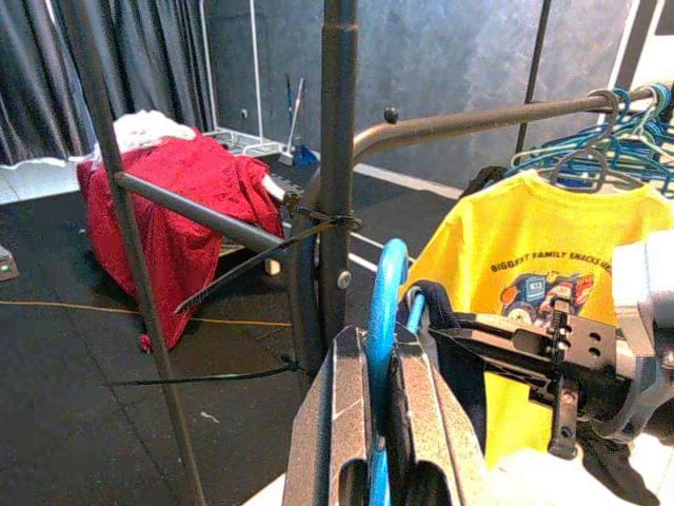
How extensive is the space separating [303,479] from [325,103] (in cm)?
24.3

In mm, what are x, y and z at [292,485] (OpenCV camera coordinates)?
(-7, 36, 65)

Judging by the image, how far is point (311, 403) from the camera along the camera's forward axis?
8.1cm

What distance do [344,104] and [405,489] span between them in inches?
9.37

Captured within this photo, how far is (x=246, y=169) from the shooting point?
4.667 feet

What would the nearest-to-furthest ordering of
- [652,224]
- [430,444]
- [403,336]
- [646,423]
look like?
[430,444] → [403,336] → [646,423] → [652,224]

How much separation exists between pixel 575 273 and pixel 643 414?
0.421 meters

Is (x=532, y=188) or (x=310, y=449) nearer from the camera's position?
(x=310, y=449)

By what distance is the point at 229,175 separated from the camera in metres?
1.429

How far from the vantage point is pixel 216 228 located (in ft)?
1.342

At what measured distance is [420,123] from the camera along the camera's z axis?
340 mm

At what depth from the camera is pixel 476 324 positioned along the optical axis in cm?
28.5

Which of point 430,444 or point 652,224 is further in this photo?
point 652,224

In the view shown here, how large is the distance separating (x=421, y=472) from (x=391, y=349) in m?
0.026

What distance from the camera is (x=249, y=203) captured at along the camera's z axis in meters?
1.373

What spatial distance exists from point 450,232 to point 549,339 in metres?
0.399

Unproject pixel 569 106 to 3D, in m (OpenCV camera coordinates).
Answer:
(0.268, -0.170, 0.492)

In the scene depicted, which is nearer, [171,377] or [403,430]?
[403,430]

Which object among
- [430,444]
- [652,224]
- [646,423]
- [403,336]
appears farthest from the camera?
[652,224]

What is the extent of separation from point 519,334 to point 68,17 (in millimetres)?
605

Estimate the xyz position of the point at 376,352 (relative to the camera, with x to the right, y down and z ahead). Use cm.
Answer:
(0.8, 2.1, 8.7)

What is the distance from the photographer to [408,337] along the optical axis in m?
0.094

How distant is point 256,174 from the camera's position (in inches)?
55.50
